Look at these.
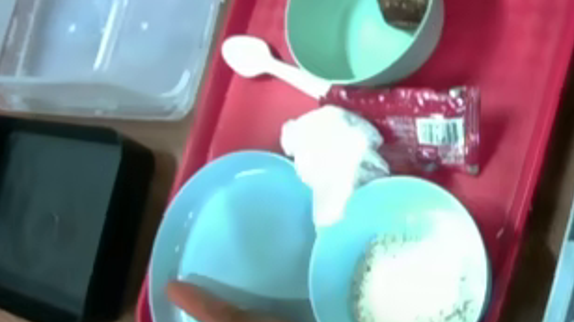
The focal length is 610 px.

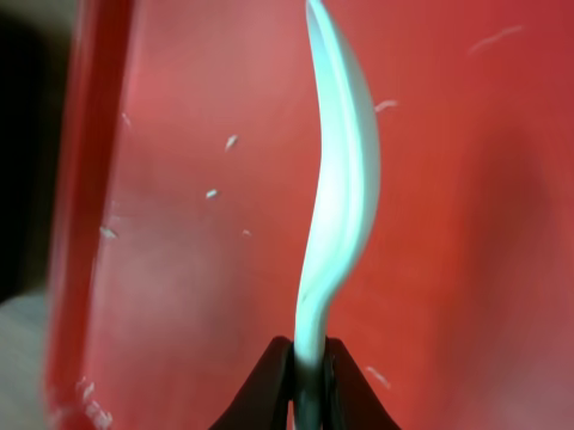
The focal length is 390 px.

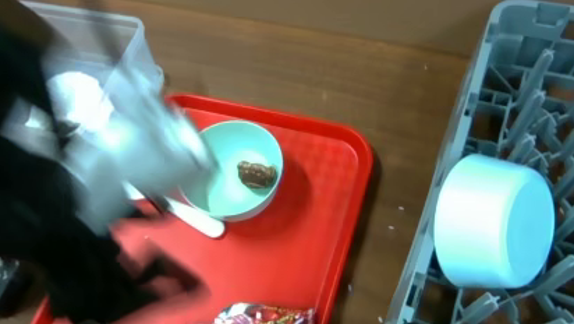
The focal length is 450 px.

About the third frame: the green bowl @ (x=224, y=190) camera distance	0.529 m
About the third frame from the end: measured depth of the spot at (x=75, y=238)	0.622 m
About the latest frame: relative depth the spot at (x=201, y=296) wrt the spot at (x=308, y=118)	-0.082 m
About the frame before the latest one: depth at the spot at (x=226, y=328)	0.206 m
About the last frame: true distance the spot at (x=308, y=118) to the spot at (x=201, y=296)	0.243 m
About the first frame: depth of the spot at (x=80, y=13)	0.705 m
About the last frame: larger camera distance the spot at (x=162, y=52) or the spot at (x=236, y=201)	the spot at (x=162, y=52)
